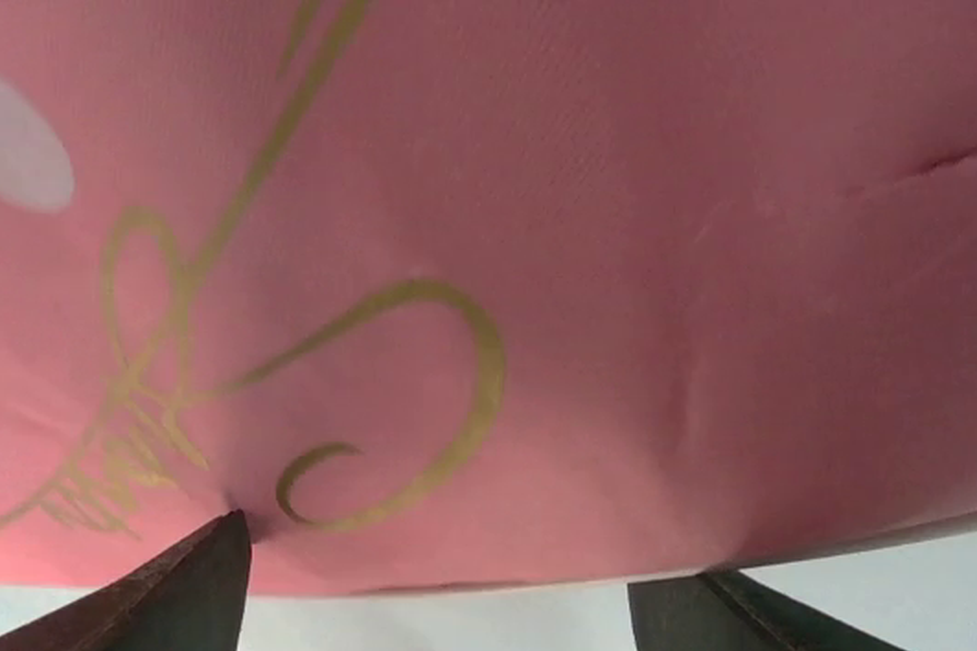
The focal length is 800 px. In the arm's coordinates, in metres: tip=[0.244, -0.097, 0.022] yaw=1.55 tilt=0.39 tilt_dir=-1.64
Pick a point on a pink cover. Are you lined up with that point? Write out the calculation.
Pink cover: pixel (582, 289)
Going straight down, the gripper lands at: (436, 531)
Gap right in the image ≈ 0.019 m
Gap up in the image ≈ 0.062 m
Image right, in the arm's axes = (cos(yaw), sin(yaw)) = (cos(1.55), sin(1.55)) = (0.021, 1.000)
Image up, in the arm's axes = (-sin(yaw), cos(yaw)) = (-1.000, 0.021)
Move = gap right × image right + gap up × image up = 0.019 × (0.021, 1.000) + 0.062 × (-1.000, 0.021) = (-0.062, 0.020) m
Goal = tip + move = (0.244, -0.097) + (-0.062, 0.020) = (0.182, -0.077) m
Length of the move = √((-0.062)² + 0.020²) = 0.065 m
Lined up (within 0.02 m)? 0.065 ≥ 0.02, so no
